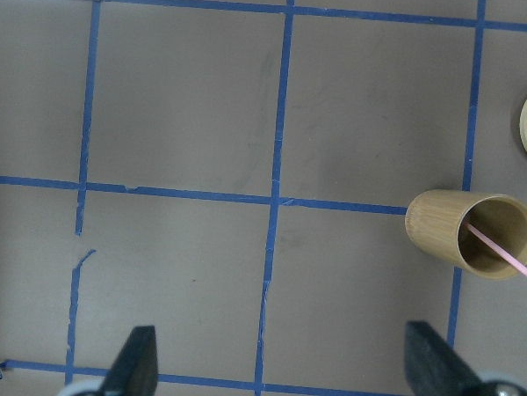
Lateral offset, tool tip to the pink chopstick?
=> right: 235 mm
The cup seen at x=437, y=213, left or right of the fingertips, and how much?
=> right: 188 mm
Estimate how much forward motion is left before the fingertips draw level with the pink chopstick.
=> 244 mm
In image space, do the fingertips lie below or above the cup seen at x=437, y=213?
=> below
